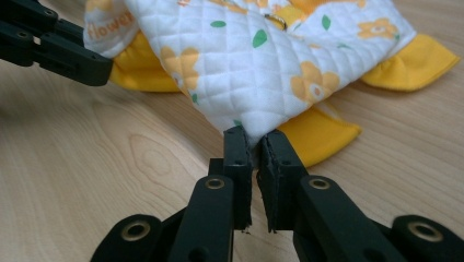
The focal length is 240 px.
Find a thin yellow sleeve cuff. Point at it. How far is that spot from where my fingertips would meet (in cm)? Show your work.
Where the fingertips would meet: at (250, 144), depth ≈ 11.2 cm
Thin yellow sleeve cuff: at (413, 68), depth ≈ 16.2 cm
Ahead = object depth − fingertip depth = 16.2 − 11.2 = 5.0 cm
Right of the fingertips ≈ 11.6 cm
Down from the fingertips ≈ -5.0 cm
Distance = √(ahead² + right² + down²) = √(5.0² + 11.6² + (-5.0)²) = 13.6 cm
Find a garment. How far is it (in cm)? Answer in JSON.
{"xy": [255, 71], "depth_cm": 10.8}
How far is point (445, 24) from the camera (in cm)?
19.9
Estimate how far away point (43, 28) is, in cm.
16.4
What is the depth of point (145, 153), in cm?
15.9
